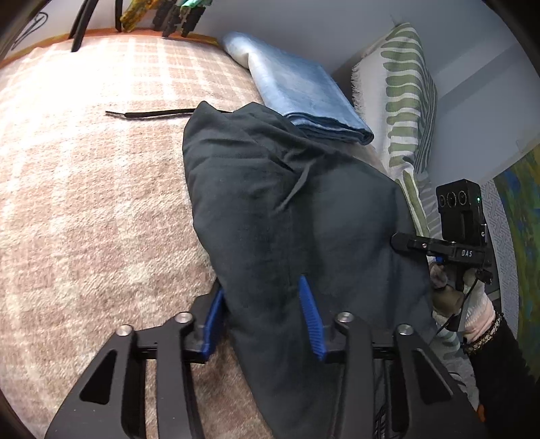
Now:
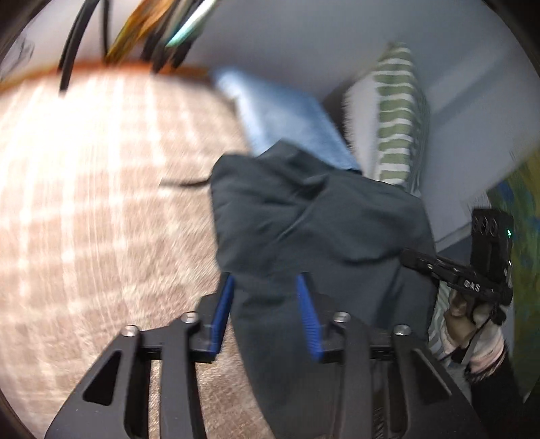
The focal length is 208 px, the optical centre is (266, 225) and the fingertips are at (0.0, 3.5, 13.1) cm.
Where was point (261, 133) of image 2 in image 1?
[271, 82]
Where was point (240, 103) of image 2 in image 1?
[251, 58]
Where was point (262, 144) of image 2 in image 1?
[273, 93]
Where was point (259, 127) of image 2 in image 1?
[270, 78]
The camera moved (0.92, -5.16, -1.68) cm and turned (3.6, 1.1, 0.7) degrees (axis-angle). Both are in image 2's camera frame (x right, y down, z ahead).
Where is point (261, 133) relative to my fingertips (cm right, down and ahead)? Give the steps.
In image 1: (271, 82)
Lens distortion: too large to triangulate
Estimated depth ≈ 26.5 cm
Right of the camera ≈ -0.8 cm
Down from the camera ≈ -12.6 cm
Offset = (right, down, depth) - fingertips = (-0.8, -12.6, 26.5) - (0.0, 3.5, 13.1) = (-0.8, -16.1, 13.4) cm
Between the fingers? no
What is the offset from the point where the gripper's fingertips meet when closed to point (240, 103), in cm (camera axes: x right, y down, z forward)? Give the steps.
In image 1: (251, 58)
Lens distortion: too large to triangulate
Estimated depth ≈ 27.6 cm
Right of the camera ≈ -4.0 cm
Down from the camera ≈ -18.7 cm
Offset = (right, down, depth) - fingertips = (-4.0, -18.7, 27.6) - (0.0, 3.5, 13.1) = (-4.0, -22.2, 14.5) cm
Between the fingers? no
